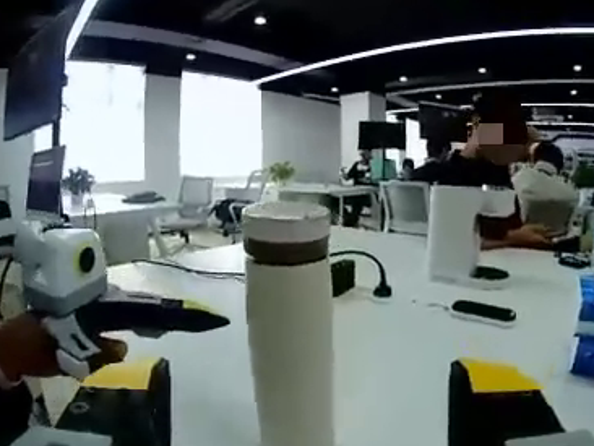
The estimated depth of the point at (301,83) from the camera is 596.9 cm.
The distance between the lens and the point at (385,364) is 41.9 cm.
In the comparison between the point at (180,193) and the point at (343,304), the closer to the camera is the point at (343,304).
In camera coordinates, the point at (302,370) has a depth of 22.7 cm.
